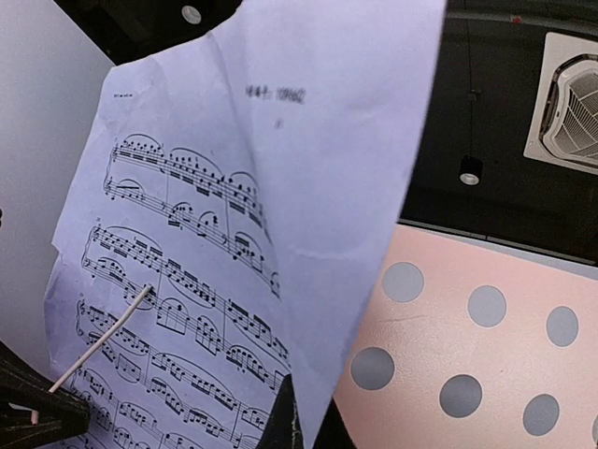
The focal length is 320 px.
[request] Is it pixel 486,79 or pixel 490,185 that's farther from the camera?
[reply] Pixel 490,185.
[request] If you measured from the camera, how much farther would pixel 65,79 be than pixel 520,421? (in centimetres) Roughly is fine.
[reply] 29 cm.
[request] How far away from the viewer does pixel 109,170 sit? (in centimetres) Roughly is fine.
[reply] 16 cm.
[request] Which of pixel 404,346 and pixel 519,188 is at the front, depth-wise?
[reply] Pixel 404,346.
